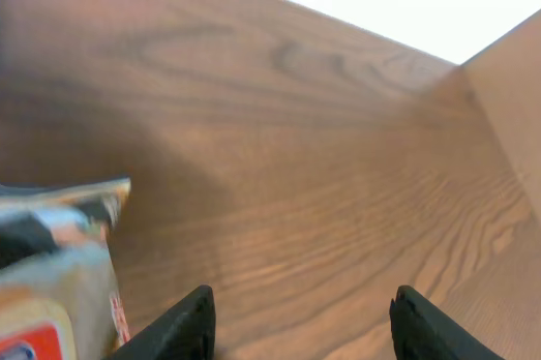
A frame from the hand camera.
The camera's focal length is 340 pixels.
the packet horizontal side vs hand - Left
